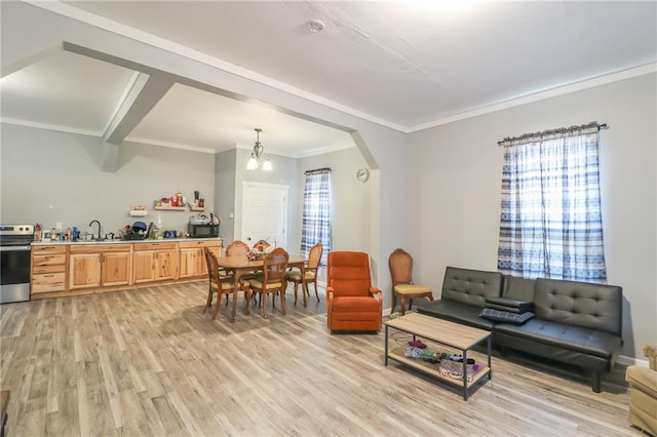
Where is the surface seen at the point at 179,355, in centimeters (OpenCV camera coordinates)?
(-152, 140, 315)

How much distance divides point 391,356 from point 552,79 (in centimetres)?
333

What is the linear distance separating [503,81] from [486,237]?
1.89m

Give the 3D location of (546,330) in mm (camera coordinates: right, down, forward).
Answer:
(2059, 1061, 2918)

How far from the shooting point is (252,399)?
7.98 feet

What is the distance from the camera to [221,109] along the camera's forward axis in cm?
432

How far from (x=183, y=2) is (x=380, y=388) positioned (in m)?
3.29

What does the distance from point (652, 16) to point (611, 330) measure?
2.62 metres

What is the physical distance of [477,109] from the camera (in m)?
4.13

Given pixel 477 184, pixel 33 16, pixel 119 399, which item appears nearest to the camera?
pixel 33 16

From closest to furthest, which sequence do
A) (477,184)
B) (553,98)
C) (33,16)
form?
(33,16) → (553,98) → (477,184)

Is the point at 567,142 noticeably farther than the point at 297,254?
No

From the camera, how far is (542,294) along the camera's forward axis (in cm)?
337

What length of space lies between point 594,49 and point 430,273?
10.2 ft

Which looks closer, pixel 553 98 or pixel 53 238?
pixel 553 98

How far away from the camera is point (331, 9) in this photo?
7.15 ft

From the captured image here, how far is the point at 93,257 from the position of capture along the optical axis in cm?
539

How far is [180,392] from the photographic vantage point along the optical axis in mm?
2504

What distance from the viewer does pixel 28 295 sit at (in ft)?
16.0

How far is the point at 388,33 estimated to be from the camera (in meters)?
2.45

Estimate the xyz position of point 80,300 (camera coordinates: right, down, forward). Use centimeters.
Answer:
(-406, 134, 506)

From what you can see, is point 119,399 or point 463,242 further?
point 463,242

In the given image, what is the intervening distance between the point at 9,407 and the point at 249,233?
4.61 metres
